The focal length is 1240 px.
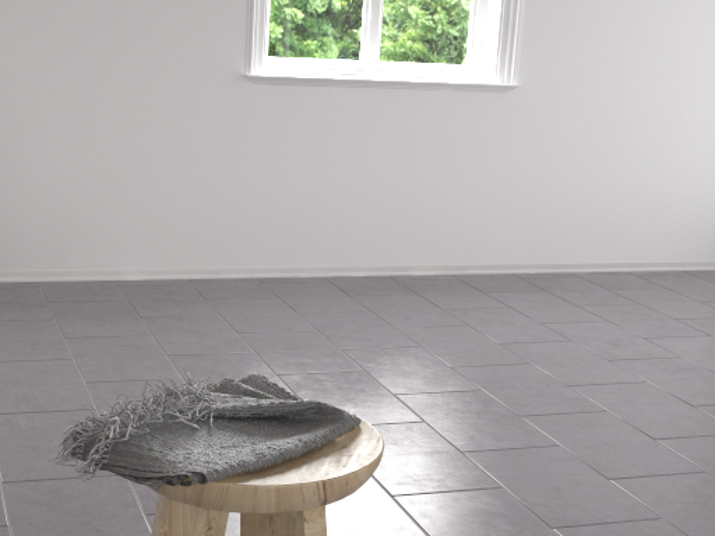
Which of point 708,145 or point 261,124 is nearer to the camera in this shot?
point 261,124

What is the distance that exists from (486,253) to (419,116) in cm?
72

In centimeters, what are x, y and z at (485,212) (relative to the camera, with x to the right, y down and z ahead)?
(57, -25, 561)

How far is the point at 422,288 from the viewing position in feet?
17.4

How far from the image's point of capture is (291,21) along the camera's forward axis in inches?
210

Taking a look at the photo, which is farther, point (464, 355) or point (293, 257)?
point (293, 257)

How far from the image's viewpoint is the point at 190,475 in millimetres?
1780

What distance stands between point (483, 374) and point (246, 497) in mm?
2367

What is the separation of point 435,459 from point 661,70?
10.1ft

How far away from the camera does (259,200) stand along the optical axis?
17.2 feet

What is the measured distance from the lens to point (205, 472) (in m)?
1.79

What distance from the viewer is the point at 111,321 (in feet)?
14.6

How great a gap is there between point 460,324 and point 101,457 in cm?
295

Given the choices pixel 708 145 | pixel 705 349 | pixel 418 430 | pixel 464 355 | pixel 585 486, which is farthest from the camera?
pixel 708 145

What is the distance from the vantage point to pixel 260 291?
5.07 metres

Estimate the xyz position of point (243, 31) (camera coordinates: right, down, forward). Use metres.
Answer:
(-0.46, -0.96, 5.06)

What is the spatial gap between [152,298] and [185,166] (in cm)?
60

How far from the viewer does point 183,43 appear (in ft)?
16.4

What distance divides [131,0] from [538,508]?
282cm

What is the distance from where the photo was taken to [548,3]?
18.0 feet

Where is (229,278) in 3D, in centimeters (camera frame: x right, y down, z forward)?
(-54, 4, 526)

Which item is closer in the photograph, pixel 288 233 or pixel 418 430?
pixel 418 430

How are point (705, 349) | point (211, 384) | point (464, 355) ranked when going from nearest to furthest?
point (211, 384), point (464, 355), point (705, 349)
